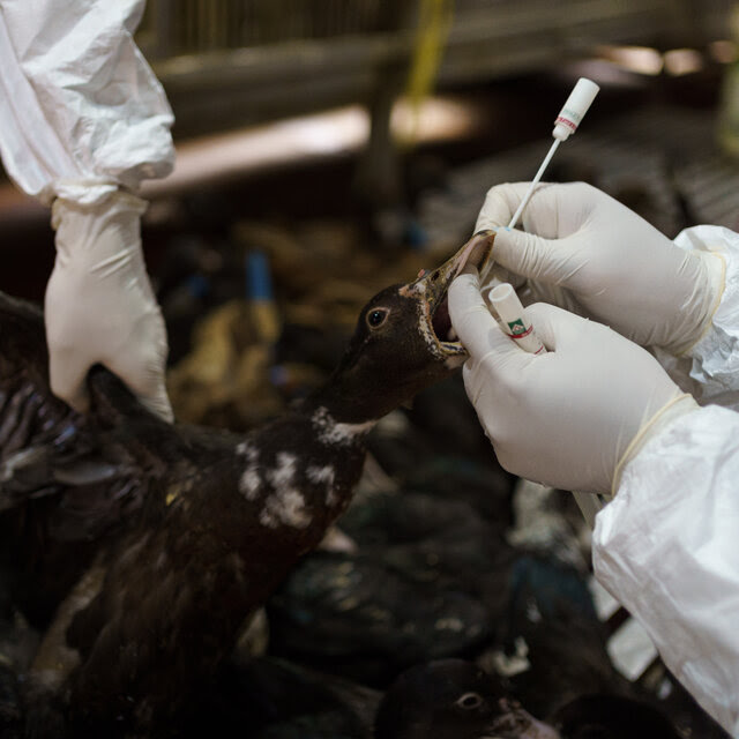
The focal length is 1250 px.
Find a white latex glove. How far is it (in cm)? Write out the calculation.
Pixel: (605, 263)
Edge pixels: (485, 201), (711, 316)
Apparent span = √((711 - 485)² + (316 - 201)²) = 254 px
Real span ≈ 13.0 cm
Distance from the camera = focal length · real span / apparent span = 1250 · 13.0 / 254 = 64.0 cm
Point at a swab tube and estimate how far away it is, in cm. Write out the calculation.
Pixel: (515, 318)
Edge pixels: (495, 285), (537, 353)
Apparent span = √((537 - 495)² + (353 - 285)²) = 80 px
Real span ≈ 3.8 cm
Distance from the camera = focal length · real span / apparent span = 1250 · 3.8 / 80 = 59.4 cm
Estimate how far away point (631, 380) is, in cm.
58.8
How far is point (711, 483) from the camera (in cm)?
55.9
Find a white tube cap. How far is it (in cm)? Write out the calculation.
Pixel: (575, 109)
Edge pixels: (557, 139), (591, 80)
Apparent span = √((591 - 557)² + (139 - 80)²) = 68 px
Real span ≈ 3.5 cm
Distance from the camera = focal length · real span / apparent span = 1250 · 3.5 / 68 = 64.3 cm
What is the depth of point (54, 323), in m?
0.72
